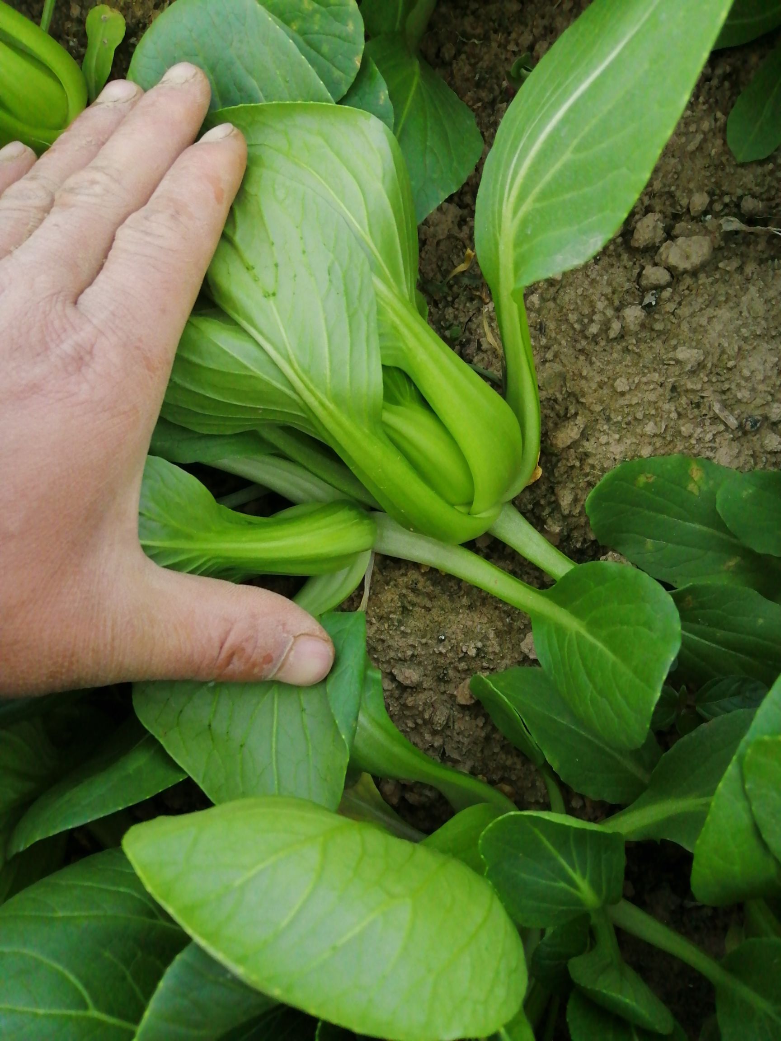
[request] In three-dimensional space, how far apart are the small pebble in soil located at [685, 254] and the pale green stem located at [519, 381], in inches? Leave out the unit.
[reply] 2.9
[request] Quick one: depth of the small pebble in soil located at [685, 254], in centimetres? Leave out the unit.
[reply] 37.6
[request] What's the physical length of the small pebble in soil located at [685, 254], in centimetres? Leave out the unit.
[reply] 1.9
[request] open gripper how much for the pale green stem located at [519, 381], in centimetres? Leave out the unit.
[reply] 1.0
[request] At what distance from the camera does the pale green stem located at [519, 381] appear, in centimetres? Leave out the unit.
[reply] 35.4
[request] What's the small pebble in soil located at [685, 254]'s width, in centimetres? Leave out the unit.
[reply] 1.2
